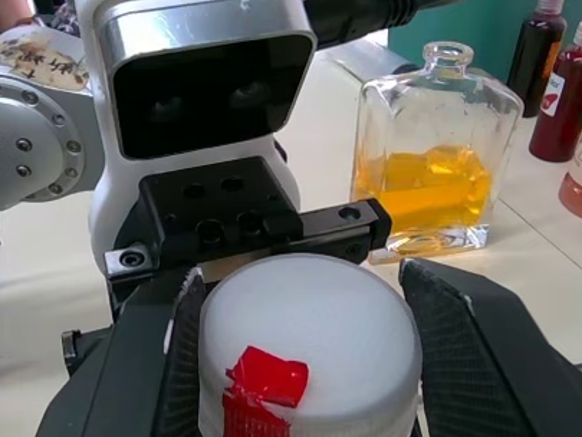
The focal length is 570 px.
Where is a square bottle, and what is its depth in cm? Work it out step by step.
Pixel: (433, 151)
Edge pixels: (359, 127), (502, 169)
Apparent size = sqrt((502 - 359)^2 + (169 - 127)^2) = 149 px
Actual size: about 9.8 cm
Distance = focal length * actual size / apparent size = 570 * 9.8 / 149 = 37.5 cm
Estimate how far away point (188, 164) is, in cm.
14.1
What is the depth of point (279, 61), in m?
0.111
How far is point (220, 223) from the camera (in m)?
0.133
